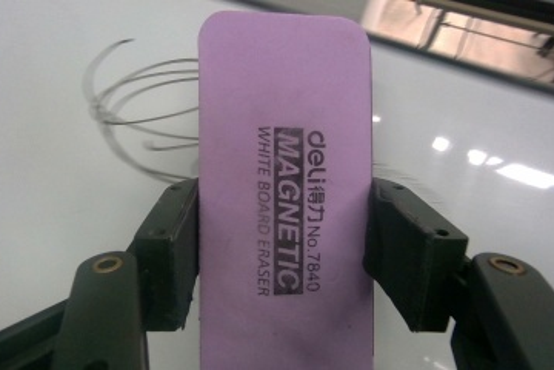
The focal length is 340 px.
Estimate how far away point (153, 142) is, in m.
0.149
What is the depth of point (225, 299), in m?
0.092
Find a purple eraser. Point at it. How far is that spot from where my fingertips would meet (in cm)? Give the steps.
Where the fingertips would meet: at (279, 210), depth ≈ 11.2 cm
Purple eraser: at (287, 110), depth ≈ 8.5 cm
Ahead = object depth - fingertip depth = 8.5 - 11.2 = -2.7 cm
Right of the fingertips ≈ 0.0 cm
Down from the fingertips ≈ -2.7 cm
Distance = √(ahead² + right² + down²) = √((-2.7)² + 0.0² + (-2.7)²) = 3.8 cm
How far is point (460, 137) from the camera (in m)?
0.140
